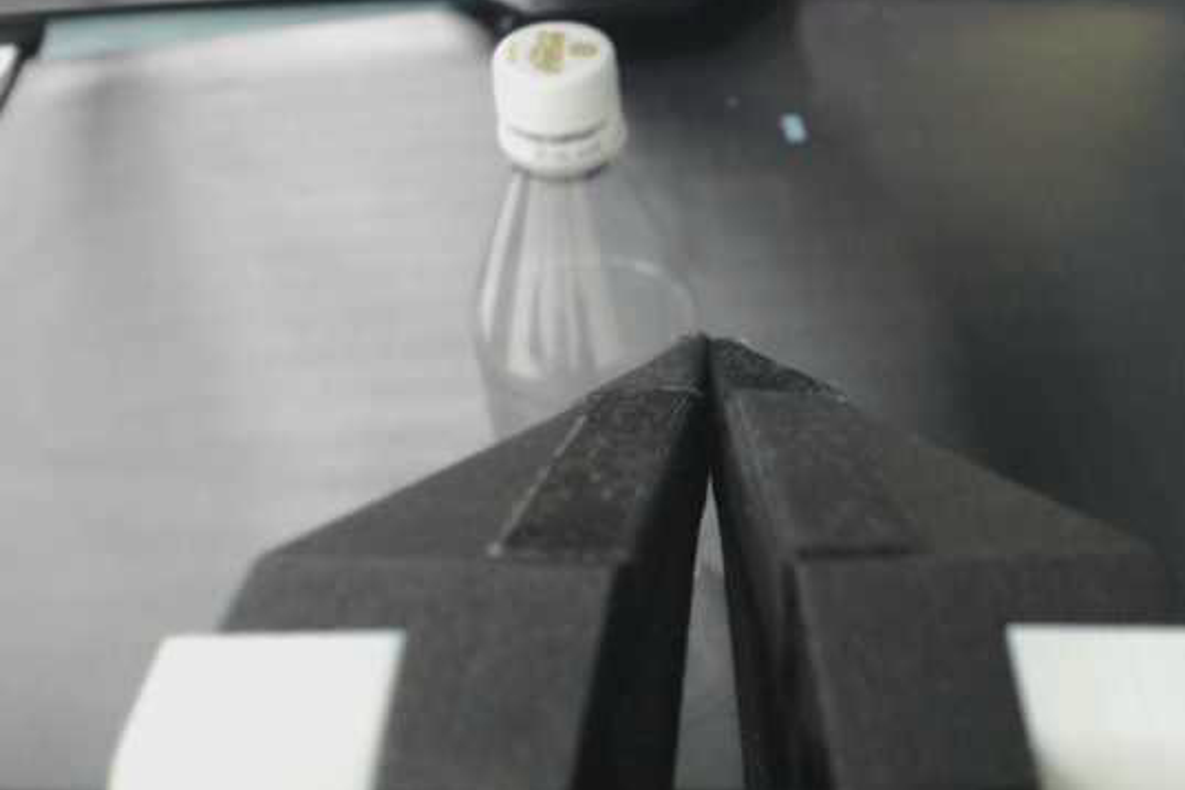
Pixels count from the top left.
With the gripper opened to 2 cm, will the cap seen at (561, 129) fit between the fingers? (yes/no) No
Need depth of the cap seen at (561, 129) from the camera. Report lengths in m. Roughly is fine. 0.36 m
